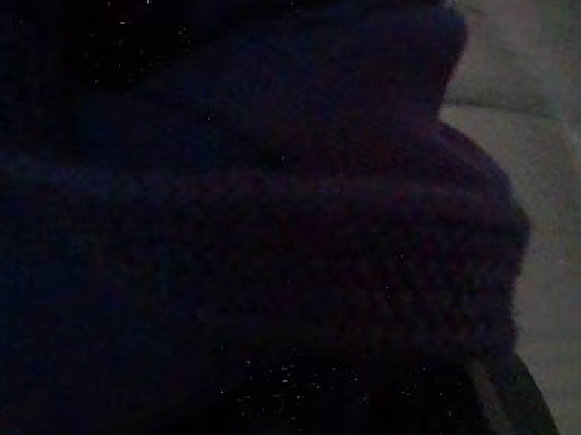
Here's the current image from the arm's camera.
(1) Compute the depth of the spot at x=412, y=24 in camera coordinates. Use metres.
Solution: Depth: 0.058 metres.
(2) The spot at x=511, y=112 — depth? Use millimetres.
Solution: Somewhere near 501 millimetres.
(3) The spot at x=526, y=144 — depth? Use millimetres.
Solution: It's 491 millimetres away.
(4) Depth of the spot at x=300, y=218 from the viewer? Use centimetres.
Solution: Close to 5.4 centimetres.
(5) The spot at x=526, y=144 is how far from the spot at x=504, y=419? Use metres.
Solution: Approximately 0.466 metres.
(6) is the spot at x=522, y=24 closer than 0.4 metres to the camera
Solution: no
